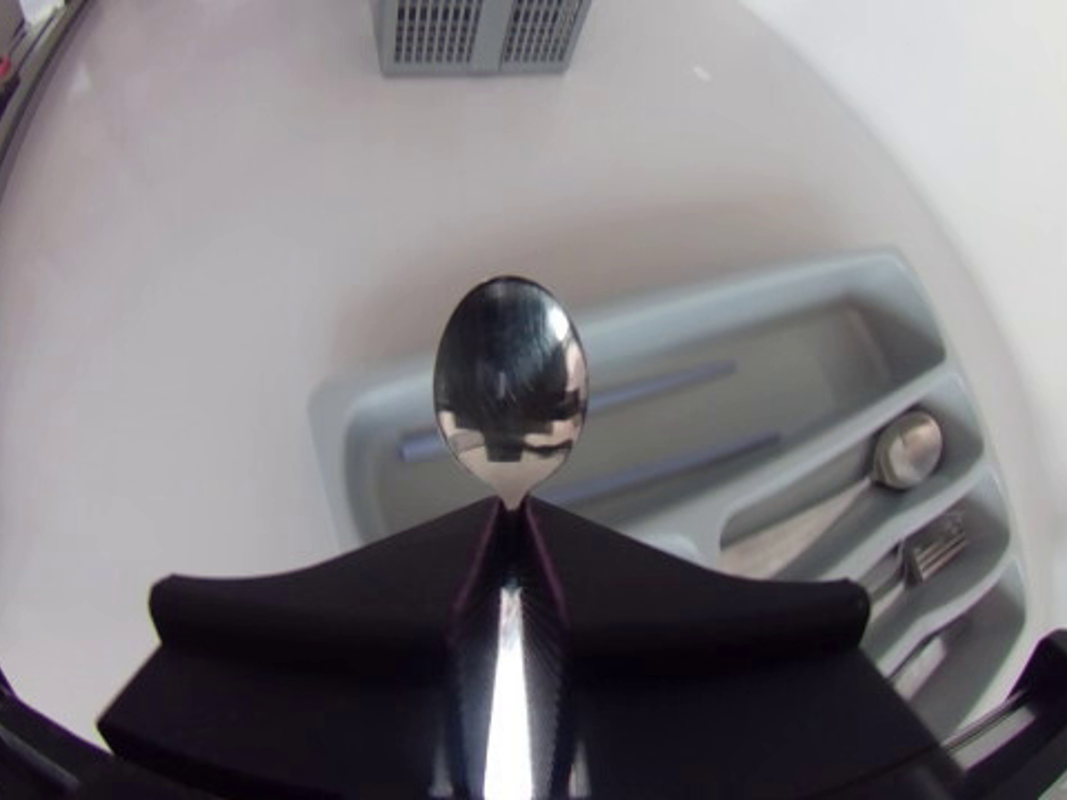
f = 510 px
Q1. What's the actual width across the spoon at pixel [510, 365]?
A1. 3.7 centimetres

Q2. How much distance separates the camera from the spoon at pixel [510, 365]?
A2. 10.1 centimetres

